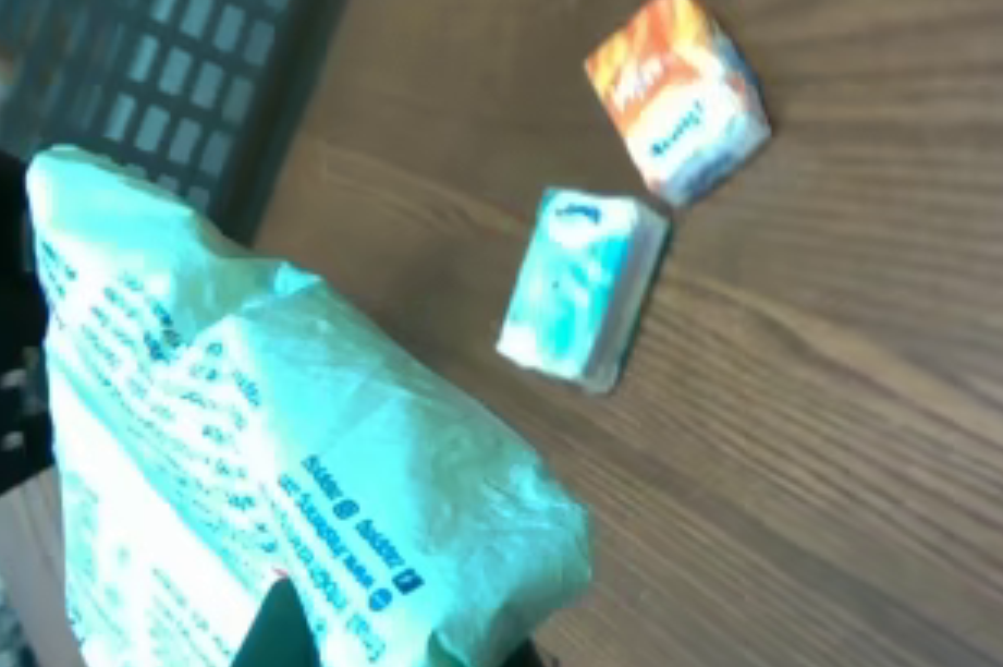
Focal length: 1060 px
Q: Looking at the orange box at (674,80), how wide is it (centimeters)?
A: 5.4
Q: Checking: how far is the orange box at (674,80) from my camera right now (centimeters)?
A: 41.0
